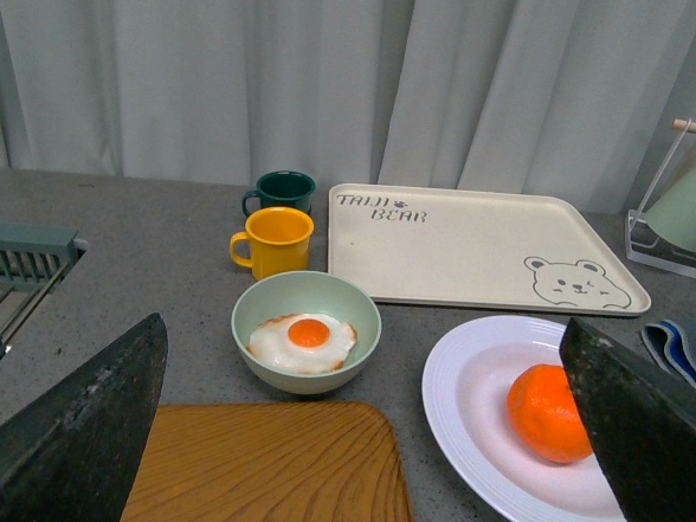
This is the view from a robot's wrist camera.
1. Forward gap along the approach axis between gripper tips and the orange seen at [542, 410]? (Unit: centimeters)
roughly 17.0 centimeters
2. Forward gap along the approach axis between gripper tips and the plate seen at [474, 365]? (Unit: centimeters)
roughly 24.1 centimeters
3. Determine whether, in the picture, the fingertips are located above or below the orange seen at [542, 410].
above
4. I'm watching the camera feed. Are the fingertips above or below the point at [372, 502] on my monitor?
above
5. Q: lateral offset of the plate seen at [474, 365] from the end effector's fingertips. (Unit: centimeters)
right 13.5 centimeters
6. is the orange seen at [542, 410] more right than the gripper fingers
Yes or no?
yes
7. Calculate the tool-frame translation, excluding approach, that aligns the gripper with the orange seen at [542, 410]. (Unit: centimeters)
right 16.5 centimeters, down 22.5 centimeters
